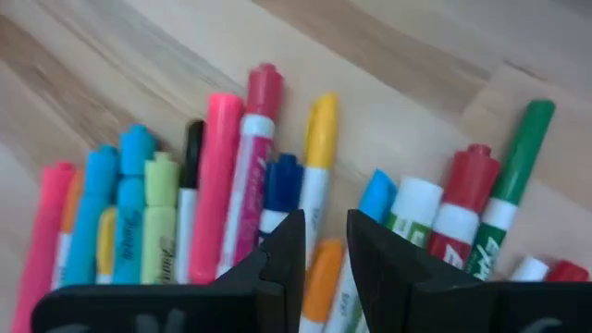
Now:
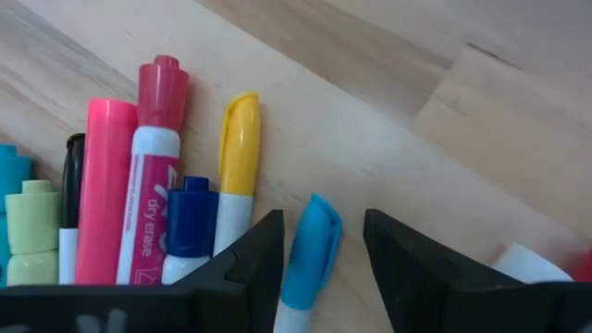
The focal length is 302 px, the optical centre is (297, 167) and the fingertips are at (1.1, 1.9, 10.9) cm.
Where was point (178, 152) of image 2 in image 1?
[273, 134]
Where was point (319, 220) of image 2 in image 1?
[382, 189]
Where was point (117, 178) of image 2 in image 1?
[228, 152]
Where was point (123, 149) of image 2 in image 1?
[233, 131]
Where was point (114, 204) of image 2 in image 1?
[225, 173]
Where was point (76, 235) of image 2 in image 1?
[195, 194]
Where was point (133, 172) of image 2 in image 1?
[241, 149]
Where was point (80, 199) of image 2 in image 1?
[199, 168]
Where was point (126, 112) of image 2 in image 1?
[235, 104]
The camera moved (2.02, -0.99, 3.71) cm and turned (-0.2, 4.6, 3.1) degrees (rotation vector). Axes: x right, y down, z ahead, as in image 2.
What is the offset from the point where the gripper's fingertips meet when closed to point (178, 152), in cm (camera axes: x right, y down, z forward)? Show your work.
Match in image 1: (273, 134)
Lens distortion: small
Without the rotation = (273, 134) rotated by (0.2, -4.6, -3.1) degrees = (247, 135)
Parallax in x = 247 − 178 = 69 px
Pixels from centre = 247 − 297 = -50 px
Depth = (focal length × move right − pixels from centre × move ahead) ÷ parallax = (302 × 2.02 − (-50) × 3.71) ÷ 69 = (610.04 − (-185.5)) ÷ 69 = 795.54 ÷ 69 = 11.5 cm
Right of the camera = (x − centre x) × depth ÷ focal length = (178 − 297) × 11.5 ÷ 302 = -4.5 cm
Down from the camera = (y − centre y) × depth ÷ focal length = (152 − 167) × 11.5 ÷ 302 = -0.6 cm
From the fingertips = (right, down, depth) − fingertips = (-4.5, -0.6, 11.5) − (1.1, 1.9, 10.9) = (-5.6, -2.5, 0.6) cm
If I closed now, would that point be between the fingertips? no
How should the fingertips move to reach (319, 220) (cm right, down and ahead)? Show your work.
Match in image 1: (382, 189)
Lens distortion: small
Without the rotation = (382, 189) rotated by (0.2, -4.6, -3.1) degrees = (357, 184)
Parallax in x = 357 − 319 = 38 px
Pixels from centre = 357 − 297 = 60 px
Depth = (focal length × move right − pixels from centre × move ahead) ÷ parallax = (302 × 2.02 − 60 × 3.71) ÷ 38 = (610.04 − 222.6) ÷ 38 = 387.44 ÷ 38 = 10.2 cm
Right of the camera = (x − centre x) × depth ÷ focal length = (319 − 297) × 10.2 ÷ 302 = 0.7 cm
Down from the camera = (y − centre y) × depth ÷ focal length = (220 − 167) × 10.2 ÷ 302 = 1.8 cm
From the fingertips = (right, down, depth) − fingertips = (0.7, 1.8, 10.2) − (1.1, 1.9, 10.9) = (-0.4, -0.1, -0.7) cm
If I closed now, would that point be between the fingertips? yes
